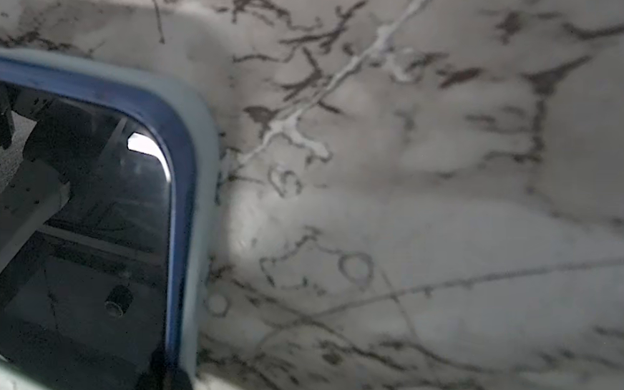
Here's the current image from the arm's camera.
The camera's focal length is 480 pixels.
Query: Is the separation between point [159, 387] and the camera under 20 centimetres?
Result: yes
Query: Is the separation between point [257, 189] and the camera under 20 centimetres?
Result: yes
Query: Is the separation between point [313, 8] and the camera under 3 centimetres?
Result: no
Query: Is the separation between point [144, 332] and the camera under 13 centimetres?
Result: yes
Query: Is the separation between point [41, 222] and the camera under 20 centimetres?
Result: yes
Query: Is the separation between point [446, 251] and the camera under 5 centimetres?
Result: no
